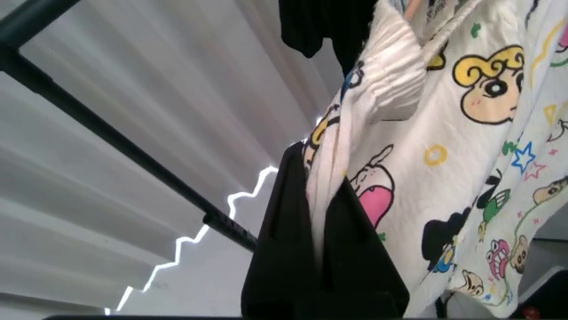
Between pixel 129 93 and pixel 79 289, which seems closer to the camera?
pixel 129 93

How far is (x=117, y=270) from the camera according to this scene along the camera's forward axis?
3.544 ft

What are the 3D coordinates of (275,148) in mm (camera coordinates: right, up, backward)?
(-31, 58, -1175)

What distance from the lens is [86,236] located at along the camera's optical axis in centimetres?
95.5

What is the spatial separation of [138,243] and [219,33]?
0.814 meters

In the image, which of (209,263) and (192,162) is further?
(209,263)

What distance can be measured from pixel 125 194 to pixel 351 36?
83.6 cm

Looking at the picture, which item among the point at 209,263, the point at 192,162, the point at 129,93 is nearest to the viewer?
the point at 129,93

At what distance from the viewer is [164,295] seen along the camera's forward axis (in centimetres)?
129.1

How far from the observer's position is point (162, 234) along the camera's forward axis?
3.679 ft

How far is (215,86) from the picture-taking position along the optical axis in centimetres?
90.7

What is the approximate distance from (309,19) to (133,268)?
110.1 centimetres

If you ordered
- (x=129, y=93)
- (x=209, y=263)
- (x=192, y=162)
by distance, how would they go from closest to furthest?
(x=129, y=93), (x=192, y=162), (x=209, y=263)

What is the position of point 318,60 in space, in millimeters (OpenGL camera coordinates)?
(126, 366, -1037)

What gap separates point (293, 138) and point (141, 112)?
57.7 centimetres

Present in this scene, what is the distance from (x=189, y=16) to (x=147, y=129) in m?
0.352

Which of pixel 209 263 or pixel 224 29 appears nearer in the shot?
pixel 224 29

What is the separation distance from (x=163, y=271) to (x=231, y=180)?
0.507 meters

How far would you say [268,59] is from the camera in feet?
3.092

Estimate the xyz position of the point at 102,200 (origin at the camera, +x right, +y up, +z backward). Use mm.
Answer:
(-582, -122, -918)

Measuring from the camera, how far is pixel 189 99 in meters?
0.893

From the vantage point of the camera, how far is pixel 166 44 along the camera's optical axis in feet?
2.545

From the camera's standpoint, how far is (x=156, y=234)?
1106mm
